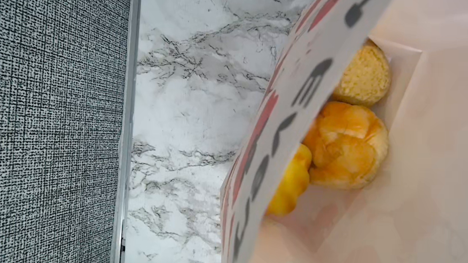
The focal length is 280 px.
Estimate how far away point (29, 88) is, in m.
0.339
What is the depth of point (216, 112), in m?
0.365
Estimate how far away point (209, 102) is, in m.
0.368
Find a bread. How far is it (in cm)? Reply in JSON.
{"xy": [346, 140], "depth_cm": 20.1}
